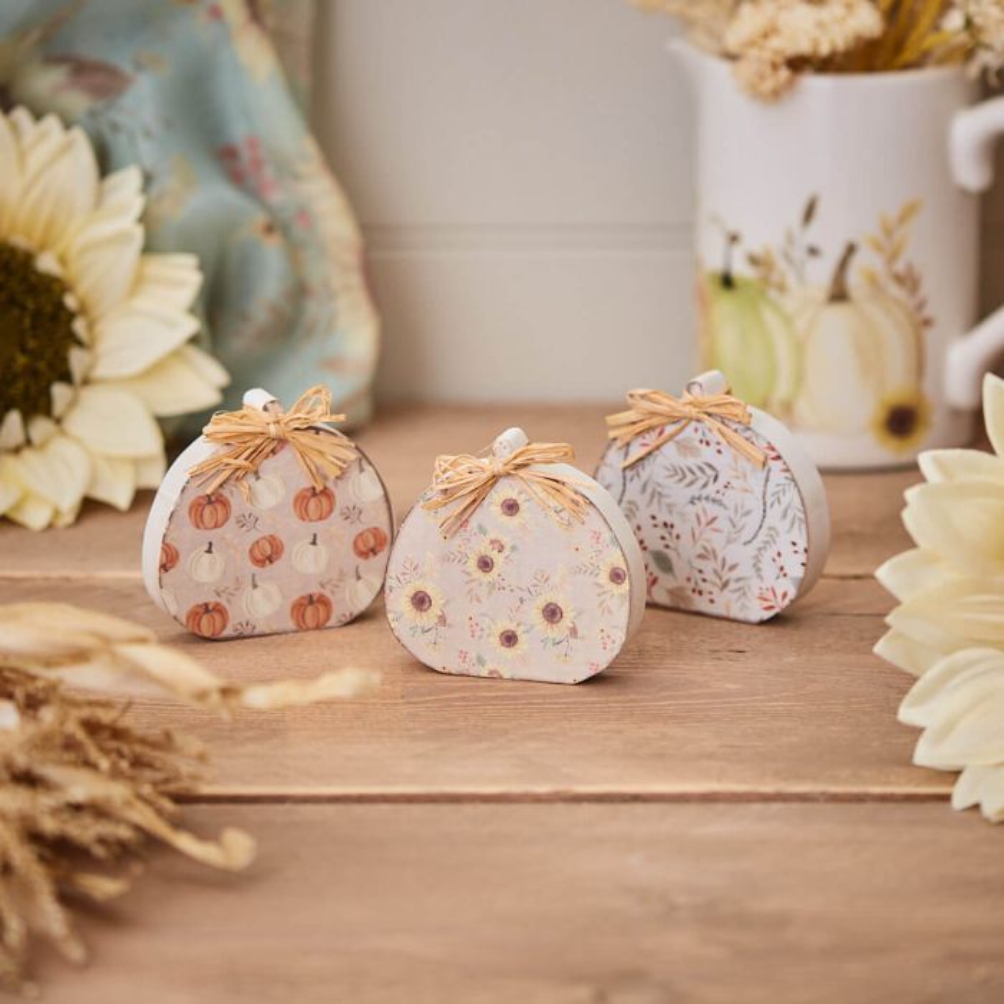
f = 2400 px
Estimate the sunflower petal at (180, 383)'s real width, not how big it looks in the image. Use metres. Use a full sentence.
For the sunflower petal at (180, 383), the width is 0.025 m.
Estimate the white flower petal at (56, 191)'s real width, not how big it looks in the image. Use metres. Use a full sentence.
For the white flower petal at (56, 191), the width is 0.030 m.
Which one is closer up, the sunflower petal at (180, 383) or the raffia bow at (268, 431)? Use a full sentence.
Looking at the sunflower petal at (180, 383) and the raffia bow at (268, 431), what sits nearer the lens is the raffia bow.
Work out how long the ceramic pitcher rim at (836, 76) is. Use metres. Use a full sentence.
In real life, the ceramic pitcher rim at (836, 76) is about 0.117 m long.
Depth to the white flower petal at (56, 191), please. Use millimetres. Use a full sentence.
The white flower petal at (56, 191) lies at roughly 957 mm from the camera.
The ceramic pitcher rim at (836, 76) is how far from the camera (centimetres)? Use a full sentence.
The ceramic pitcher rim at (836, 76) appears at a camera distance of 93.8 cm.
